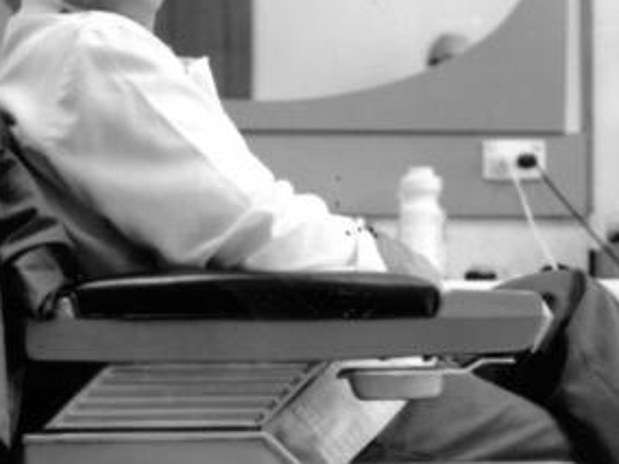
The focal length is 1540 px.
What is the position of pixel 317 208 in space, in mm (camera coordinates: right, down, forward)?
(8, -23, 1524)

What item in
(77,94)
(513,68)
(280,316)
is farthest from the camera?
(513,68)

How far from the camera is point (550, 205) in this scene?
12.1 ft

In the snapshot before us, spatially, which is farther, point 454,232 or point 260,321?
point 454,232

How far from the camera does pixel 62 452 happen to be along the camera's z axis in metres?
1.33

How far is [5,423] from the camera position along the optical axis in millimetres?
1269

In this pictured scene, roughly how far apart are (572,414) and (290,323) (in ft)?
1.36

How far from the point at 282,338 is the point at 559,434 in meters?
0.38

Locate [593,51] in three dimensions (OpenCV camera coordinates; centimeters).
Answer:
(69, -44, 378)

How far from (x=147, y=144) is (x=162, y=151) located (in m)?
0.02

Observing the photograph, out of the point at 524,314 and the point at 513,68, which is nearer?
the point at 524,314

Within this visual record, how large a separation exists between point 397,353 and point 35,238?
35cm

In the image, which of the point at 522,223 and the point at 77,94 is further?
the point at 522,223

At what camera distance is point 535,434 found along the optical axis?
1518 mm

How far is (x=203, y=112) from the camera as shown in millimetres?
1516

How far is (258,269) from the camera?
1.45 metres

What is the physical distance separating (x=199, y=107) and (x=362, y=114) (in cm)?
214

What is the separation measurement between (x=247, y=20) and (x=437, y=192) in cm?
62

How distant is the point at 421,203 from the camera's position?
134 inches

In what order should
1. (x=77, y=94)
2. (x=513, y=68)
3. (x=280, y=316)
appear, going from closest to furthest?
(x=280, y=316) → (x=77, y=94) → (x=513, y=68)

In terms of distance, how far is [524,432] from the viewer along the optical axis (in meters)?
1.51

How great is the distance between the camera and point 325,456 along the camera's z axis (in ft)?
4.67

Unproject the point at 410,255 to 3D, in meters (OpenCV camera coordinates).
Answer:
(0.12, 0.03, 1.88)
